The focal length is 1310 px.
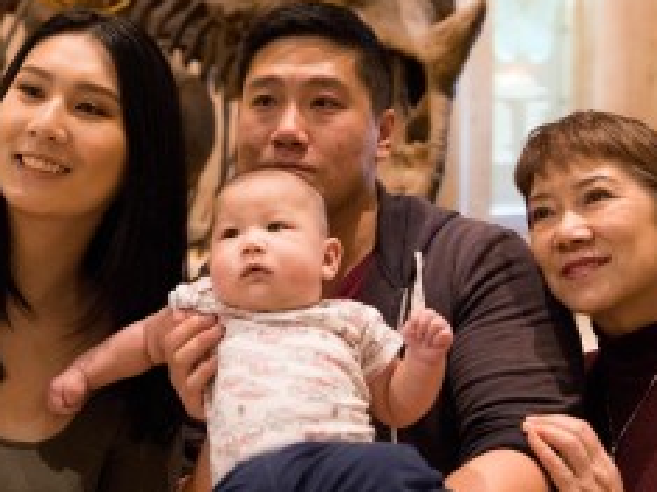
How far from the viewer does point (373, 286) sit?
5.22ft

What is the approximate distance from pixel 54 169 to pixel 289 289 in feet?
0.97

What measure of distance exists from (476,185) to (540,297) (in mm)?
10782

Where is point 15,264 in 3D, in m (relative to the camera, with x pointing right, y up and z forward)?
(-0.37, -0.02, 1.53)

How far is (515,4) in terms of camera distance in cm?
1338

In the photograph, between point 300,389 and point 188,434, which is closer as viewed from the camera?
point 300,389

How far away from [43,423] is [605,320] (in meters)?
0.67

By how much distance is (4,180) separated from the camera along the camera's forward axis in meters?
1.46

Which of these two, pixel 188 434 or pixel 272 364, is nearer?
pixel 272 364

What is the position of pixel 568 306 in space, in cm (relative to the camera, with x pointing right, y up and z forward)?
(27, -7, 154)

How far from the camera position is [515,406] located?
146 cm

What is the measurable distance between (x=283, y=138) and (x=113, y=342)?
311 millimetres

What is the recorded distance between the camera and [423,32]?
3309mm

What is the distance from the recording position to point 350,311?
142cm

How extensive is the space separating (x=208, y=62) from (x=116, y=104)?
8.41ft

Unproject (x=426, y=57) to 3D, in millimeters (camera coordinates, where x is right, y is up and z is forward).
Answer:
(239, 465, 3228)

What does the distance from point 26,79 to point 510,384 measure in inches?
25.2

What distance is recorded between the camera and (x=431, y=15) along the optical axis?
11.2 ft

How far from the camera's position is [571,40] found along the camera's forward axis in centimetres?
1365

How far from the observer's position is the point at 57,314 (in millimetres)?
1562

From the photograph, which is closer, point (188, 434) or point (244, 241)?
point (244, 241)
